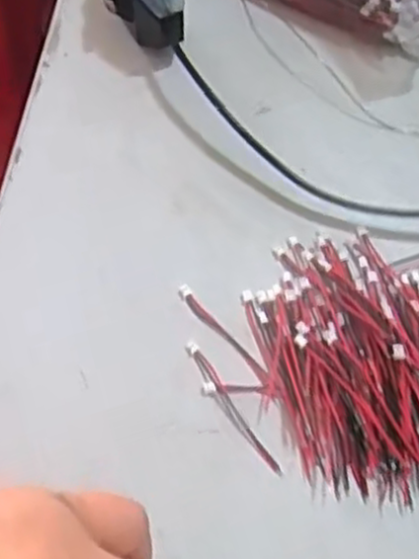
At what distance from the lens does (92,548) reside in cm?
21.9

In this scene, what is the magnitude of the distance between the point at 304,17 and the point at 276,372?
17.6cm

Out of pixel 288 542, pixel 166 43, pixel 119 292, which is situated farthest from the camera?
pixel 166 43

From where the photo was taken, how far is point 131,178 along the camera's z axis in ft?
1.080

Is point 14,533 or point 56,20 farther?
point 56,20

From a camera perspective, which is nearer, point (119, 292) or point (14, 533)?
point (14, 533)

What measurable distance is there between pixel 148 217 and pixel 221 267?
38 millimetres

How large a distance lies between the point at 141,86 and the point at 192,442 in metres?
0.163

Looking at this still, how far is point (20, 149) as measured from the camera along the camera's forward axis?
0.330 m

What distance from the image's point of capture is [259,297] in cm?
31.3

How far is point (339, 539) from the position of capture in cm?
28.5

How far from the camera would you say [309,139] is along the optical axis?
1.137 feet

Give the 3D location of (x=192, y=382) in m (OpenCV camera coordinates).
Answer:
(-0.007, 0.040, 0.301)

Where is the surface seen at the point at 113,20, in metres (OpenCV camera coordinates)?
(-0.046, -0.124, 0.352)

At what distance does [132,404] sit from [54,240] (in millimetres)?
77

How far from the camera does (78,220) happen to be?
322mm

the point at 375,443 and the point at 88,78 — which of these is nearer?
the point at 375,443

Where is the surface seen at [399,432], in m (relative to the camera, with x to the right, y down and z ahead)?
(0.070, 0.056, 0.290)

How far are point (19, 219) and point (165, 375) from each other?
92 millimetres

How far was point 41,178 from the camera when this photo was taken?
32.8 cm

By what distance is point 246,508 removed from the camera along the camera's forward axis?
286 mm

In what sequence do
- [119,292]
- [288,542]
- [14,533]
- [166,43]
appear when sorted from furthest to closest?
[166,43] → [119,292] → [288,542] → [14,533]

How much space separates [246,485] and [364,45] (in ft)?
0.699
